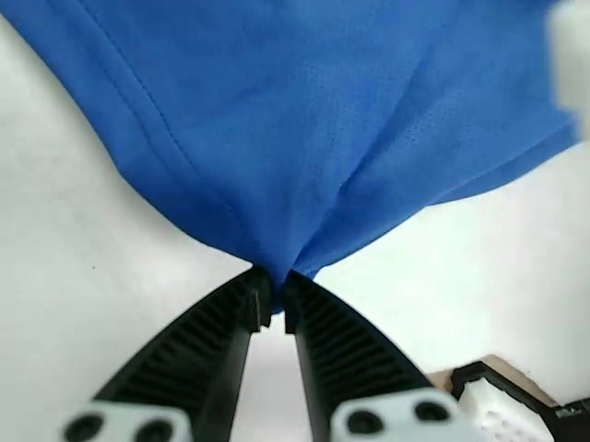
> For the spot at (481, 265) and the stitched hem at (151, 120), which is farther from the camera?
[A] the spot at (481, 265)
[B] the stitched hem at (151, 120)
A
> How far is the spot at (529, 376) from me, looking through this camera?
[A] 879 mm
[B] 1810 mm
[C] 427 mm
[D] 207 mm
D
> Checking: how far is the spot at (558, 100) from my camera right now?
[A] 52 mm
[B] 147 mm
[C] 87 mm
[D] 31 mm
B
